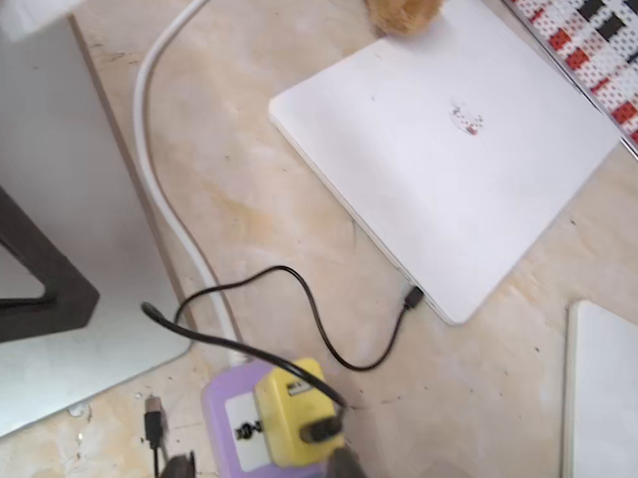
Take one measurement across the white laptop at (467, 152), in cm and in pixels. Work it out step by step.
Real size ≈ 21.2 cm
Edge pixels: (371, 44), (540, 234)
Apparent size = √((540 - 371)² + (234 - 44)²) = 254 px
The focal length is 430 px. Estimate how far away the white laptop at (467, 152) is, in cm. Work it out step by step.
Distance = focal length · real size / apparent size = 430 · 21.2 / 254 = 35.9 cm
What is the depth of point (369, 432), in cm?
27.0
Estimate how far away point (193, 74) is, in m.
0.357
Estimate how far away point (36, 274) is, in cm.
16.0
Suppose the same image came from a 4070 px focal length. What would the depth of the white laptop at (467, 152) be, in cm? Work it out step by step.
Distance = focal length · real size / apparent size = 4070 · 21.2 / 254 = 339.7 cm
